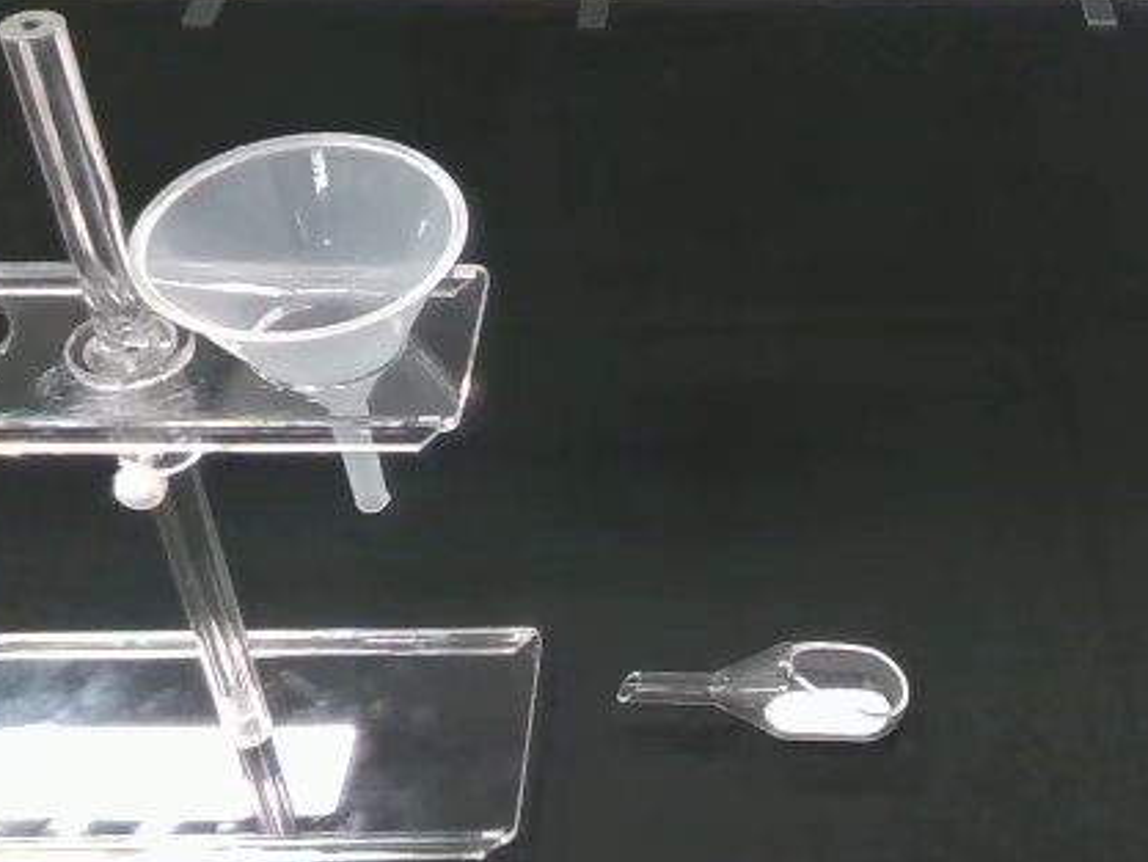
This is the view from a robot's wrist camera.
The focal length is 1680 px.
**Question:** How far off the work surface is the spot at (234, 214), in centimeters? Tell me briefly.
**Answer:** Its height is 21.7 centimeters.

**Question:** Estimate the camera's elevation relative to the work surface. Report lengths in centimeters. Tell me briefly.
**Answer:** It's 49.4 centimeters up.

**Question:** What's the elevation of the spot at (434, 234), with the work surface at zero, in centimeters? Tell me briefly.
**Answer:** It's 22.0 centimeters up.

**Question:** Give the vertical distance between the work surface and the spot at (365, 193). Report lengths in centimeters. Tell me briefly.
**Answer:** It's 22.1 centimeters up.

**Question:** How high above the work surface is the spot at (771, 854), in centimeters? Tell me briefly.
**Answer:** Its height is 0.0 centimeters.

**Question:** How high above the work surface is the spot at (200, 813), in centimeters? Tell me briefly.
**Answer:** It's 0.0 centimeters up.

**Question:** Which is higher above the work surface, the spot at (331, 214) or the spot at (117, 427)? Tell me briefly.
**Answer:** It's the spot at (331, 214).

